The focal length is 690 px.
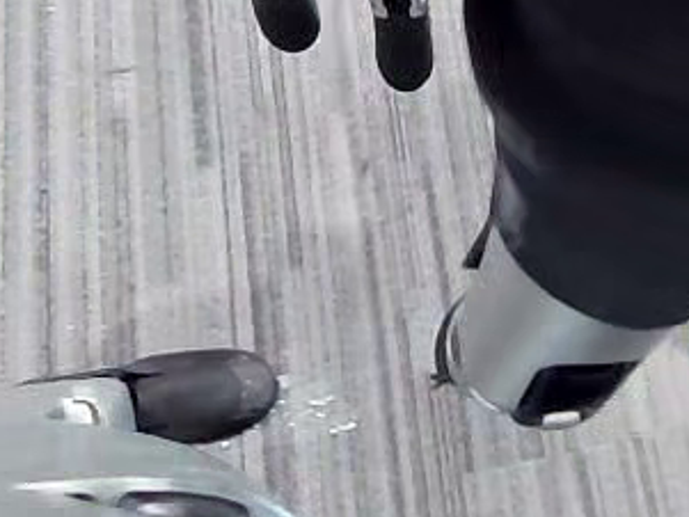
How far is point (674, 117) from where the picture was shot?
0.074m

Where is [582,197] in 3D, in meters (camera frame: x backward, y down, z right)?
(-0.091, -0.008, 0.033)

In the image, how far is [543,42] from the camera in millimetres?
76

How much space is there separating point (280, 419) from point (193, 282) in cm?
13.9

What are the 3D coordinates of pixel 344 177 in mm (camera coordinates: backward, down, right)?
(-678, -79, 1)

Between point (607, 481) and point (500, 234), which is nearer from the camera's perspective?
point (500, 234)

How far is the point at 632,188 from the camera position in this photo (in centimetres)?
8.5

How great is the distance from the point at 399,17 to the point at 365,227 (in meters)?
0.470

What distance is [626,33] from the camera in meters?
0.067

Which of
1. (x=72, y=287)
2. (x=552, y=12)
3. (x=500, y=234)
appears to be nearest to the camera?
(x=552, y=12)

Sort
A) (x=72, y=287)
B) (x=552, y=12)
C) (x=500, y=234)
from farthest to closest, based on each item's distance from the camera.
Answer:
(x=72, y=287) > (x=500, y=234) > (x=552, y=12)

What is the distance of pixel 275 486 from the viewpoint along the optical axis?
24.74 inches

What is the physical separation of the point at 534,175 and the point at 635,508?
710mm

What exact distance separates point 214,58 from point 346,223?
0.652ft

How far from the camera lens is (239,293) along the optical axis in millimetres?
645

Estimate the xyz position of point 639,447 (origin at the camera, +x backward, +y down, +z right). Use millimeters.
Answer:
(-707, 199, 308)

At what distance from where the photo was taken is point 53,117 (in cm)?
63.6

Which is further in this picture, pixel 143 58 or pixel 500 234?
pixel 143 58

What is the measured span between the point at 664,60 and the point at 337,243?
0.602 m

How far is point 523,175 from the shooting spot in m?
0.098

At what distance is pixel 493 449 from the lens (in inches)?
26.42

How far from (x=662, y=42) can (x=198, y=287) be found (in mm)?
595

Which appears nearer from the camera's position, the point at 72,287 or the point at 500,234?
the point at 500,234
